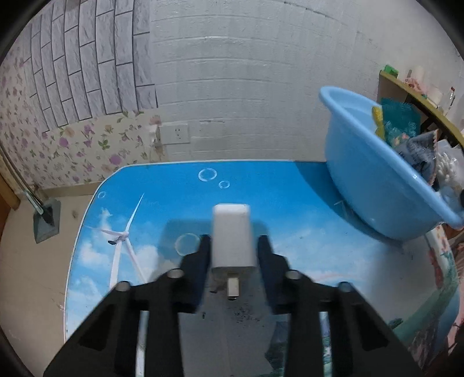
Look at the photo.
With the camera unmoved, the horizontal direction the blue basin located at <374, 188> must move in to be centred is left.
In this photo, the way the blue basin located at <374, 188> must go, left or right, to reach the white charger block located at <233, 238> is left.
